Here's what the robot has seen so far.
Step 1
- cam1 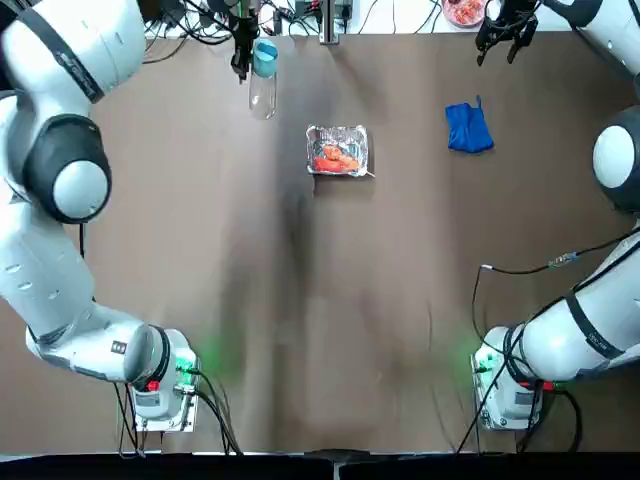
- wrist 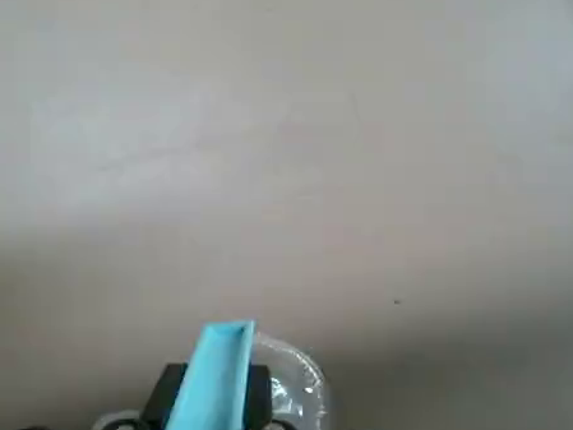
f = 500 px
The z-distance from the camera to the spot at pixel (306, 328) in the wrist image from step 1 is 17.7 inches.
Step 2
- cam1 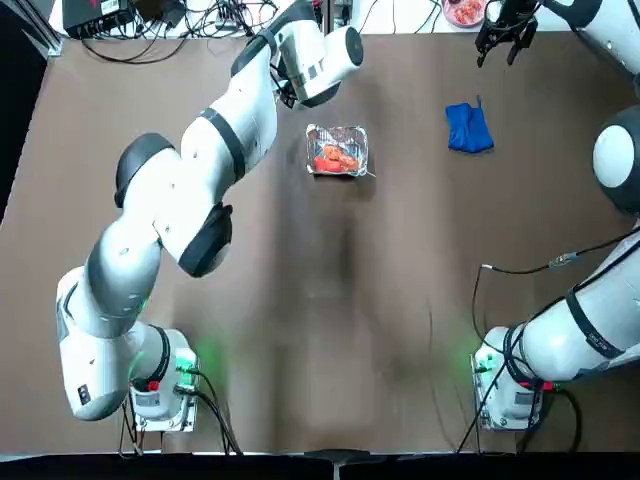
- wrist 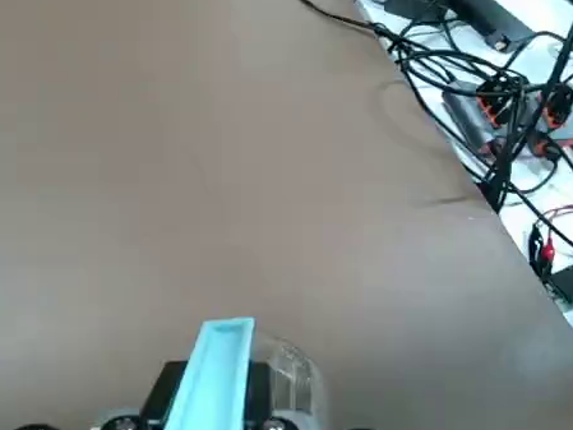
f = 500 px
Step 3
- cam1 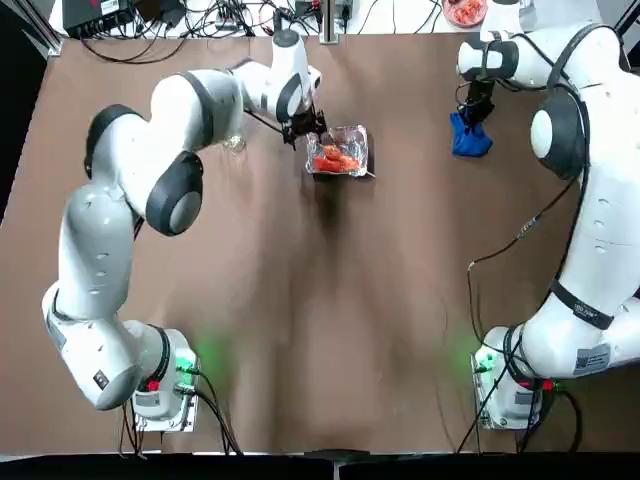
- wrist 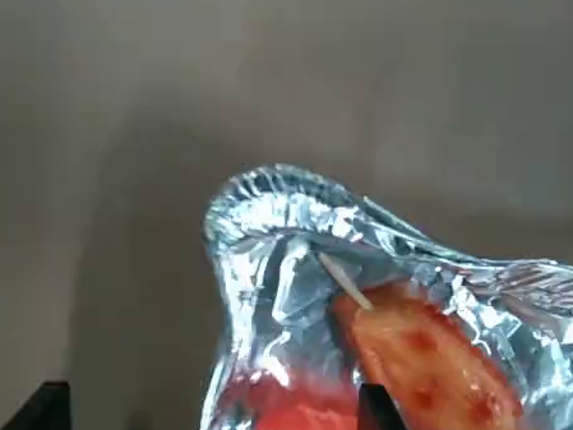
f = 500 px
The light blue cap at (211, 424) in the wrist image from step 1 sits 4.4 inches from the camera.
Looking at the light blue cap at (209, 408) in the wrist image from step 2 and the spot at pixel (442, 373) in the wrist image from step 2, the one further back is the spot at pixel (442, 373) in the wrist image from step 2.
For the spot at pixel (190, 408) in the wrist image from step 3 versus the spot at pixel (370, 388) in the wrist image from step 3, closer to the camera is the spot at pixel (370, 388) in the wrist image from step 3.
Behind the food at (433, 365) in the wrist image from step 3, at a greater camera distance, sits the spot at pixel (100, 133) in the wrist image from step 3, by 1.1 inches.
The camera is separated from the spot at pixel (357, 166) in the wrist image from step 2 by 20.5 inches.
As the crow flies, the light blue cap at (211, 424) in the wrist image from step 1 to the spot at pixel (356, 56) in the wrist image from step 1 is 16.5 inches.
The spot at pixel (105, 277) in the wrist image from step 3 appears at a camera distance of 7.4 inches.
